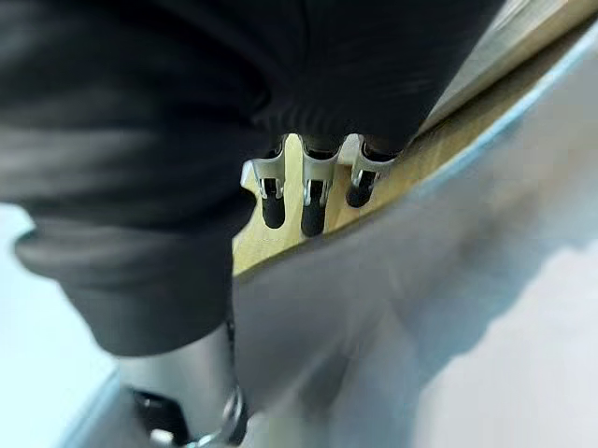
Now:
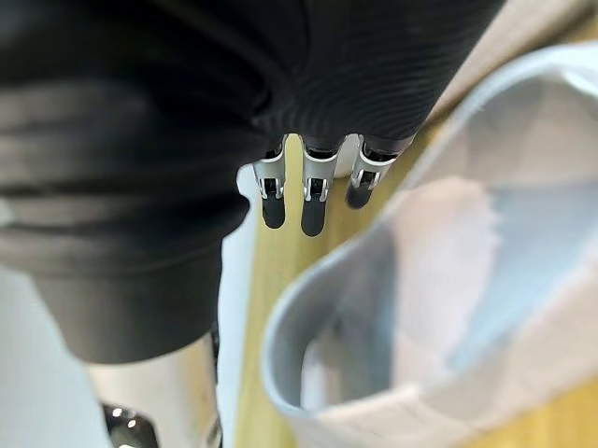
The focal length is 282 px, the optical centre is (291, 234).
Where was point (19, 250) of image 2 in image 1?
on the gripper
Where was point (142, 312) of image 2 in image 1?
on the gripper
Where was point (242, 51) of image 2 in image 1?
on the gripper
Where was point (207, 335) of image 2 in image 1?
on the gripper
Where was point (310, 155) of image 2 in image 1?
on the gripper
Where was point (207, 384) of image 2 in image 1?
on the gripper
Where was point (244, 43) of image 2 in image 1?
on the gripper
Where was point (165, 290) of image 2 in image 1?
on the gripper
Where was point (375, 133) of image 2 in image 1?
on the gripper
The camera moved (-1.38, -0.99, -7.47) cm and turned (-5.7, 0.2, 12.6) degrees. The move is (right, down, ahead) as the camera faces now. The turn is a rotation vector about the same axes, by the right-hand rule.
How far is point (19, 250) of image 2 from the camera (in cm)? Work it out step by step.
In image 1: it moves with the camera, so can't triangulate
Estimated depth ≈ 4.1 cm
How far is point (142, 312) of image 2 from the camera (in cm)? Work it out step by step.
In image 1: it moves with the camera, so can't triangulate
Estimated depth ≈ 4.9 cm
